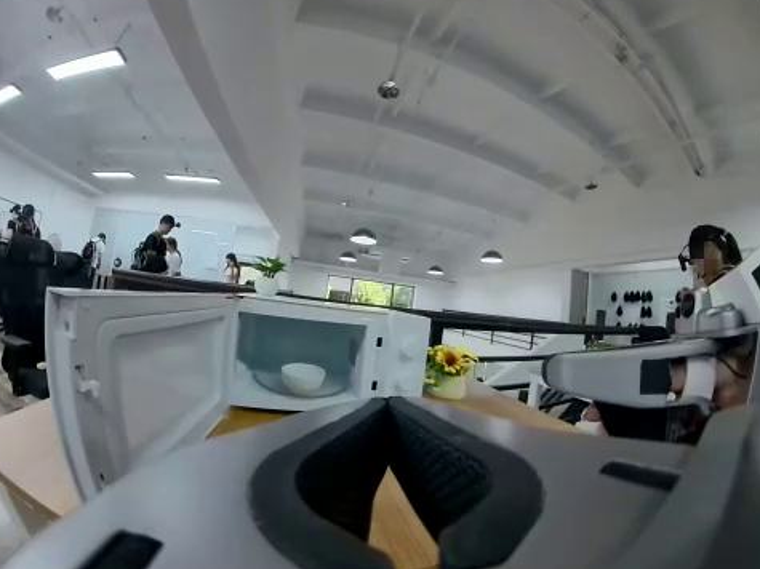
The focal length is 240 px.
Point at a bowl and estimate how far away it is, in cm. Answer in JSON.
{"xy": [303, 378], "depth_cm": 49.6}
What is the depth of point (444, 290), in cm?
621.8
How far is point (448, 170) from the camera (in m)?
4.221
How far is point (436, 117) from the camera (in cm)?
302.8
